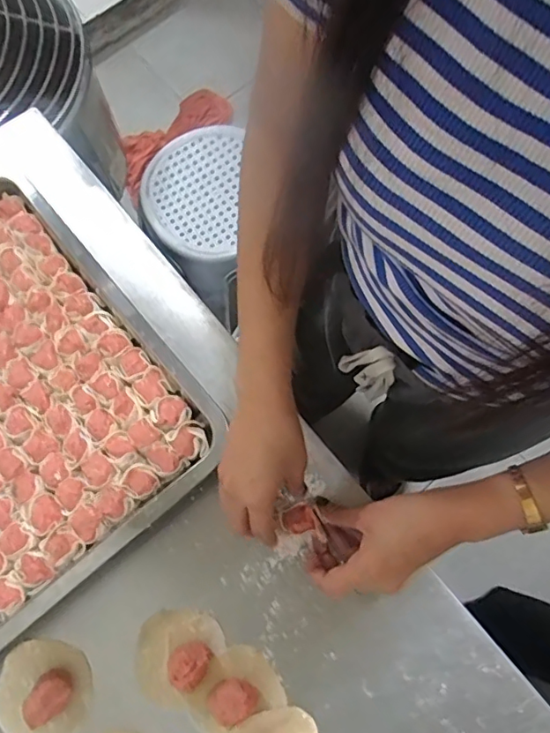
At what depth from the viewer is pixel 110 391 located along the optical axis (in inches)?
19.47

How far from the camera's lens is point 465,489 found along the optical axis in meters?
0.420

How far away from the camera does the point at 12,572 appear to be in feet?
1.486

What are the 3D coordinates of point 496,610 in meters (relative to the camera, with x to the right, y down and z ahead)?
(0.460, 0.507, 1.103)

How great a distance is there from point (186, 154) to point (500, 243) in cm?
86.8

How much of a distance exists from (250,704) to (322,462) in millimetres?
207

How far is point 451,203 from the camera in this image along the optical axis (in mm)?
222

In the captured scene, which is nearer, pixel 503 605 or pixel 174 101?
pixel 503 605

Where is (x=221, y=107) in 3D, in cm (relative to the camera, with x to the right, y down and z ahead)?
(-15.3, -74.4, 153.8)

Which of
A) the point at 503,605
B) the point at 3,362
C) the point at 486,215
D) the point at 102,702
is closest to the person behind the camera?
the point at 486,215

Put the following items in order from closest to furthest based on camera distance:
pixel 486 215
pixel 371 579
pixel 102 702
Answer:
pixel 486 215
pixel 371 579
pixel 102 702

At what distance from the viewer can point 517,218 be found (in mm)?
208

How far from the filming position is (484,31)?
0.183 m

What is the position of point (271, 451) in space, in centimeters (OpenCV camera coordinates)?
(-0.2, 6.5, 40.9)

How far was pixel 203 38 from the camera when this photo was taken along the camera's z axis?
1.575 metres

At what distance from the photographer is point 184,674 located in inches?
17.16

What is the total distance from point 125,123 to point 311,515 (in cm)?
139.8

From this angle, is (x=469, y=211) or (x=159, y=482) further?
(x=159, y=482)

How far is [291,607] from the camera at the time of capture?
0.470 m

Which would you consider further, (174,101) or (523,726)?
(174,101)

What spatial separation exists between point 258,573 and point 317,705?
0.376 feet

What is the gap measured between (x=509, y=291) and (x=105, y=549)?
374mm

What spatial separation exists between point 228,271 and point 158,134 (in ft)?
2.549
